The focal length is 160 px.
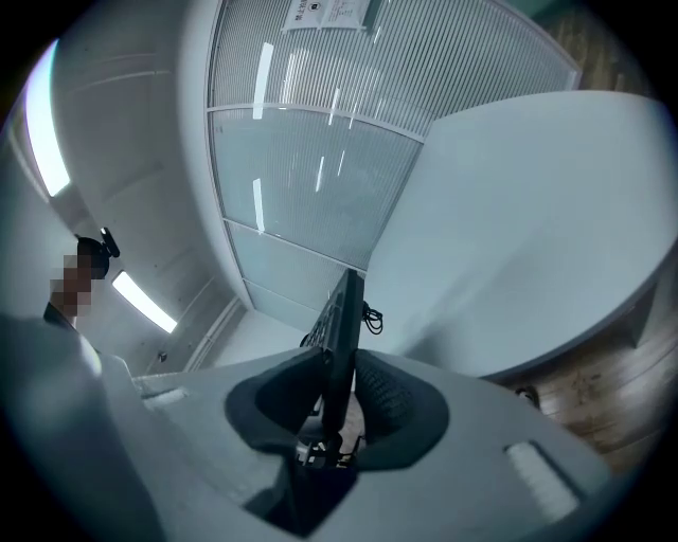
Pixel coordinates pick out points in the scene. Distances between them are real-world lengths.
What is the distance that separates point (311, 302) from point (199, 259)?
2.31 meters

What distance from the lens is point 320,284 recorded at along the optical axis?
183.3 cm

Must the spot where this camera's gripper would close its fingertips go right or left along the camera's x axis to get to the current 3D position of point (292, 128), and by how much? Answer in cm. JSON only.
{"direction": "left", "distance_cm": 28.5}

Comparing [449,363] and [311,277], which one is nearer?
[449,363]

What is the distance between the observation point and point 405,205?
70.9cm

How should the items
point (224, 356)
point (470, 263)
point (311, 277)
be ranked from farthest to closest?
1. point (224, 356)
2. point (311, 277)
3. point (470, 263)

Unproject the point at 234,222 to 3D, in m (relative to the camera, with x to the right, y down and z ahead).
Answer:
(-1.141, -0.509, 1.541)

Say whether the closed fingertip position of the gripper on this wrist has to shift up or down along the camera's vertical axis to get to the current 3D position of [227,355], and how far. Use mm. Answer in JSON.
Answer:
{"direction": "down", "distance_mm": 1700}

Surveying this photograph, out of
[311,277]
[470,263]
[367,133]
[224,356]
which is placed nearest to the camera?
[470,263]

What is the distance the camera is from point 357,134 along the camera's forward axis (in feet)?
2.50

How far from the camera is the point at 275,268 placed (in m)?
1.88

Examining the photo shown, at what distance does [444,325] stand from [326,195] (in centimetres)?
110.3

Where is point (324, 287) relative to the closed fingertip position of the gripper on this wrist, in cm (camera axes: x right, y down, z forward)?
(-15.7, 16.1, 174.4)

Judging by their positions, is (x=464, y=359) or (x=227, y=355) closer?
(x=464, y=359)

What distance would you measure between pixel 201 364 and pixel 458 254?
13.372 feet

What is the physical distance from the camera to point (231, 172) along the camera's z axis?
3.705 ft

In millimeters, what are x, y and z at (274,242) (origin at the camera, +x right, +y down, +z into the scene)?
(-661, -272, 1582)

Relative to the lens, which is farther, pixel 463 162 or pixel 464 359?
pixel 463 162

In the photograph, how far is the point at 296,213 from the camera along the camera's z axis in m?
1.26

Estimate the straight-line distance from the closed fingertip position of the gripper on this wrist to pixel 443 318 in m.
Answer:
0.19

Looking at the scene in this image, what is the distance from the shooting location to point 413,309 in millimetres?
306

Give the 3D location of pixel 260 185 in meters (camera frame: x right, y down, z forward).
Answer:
(-0.653, -0.694, 1.165)

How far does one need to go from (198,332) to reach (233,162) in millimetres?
3389

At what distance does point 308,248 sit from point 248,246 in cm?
84.6

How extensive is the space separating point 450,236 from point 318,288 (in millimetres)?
1726

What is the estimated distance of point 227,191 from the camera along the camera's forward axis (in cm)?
128.4

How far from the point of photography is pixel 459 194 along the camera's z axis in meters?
0.26
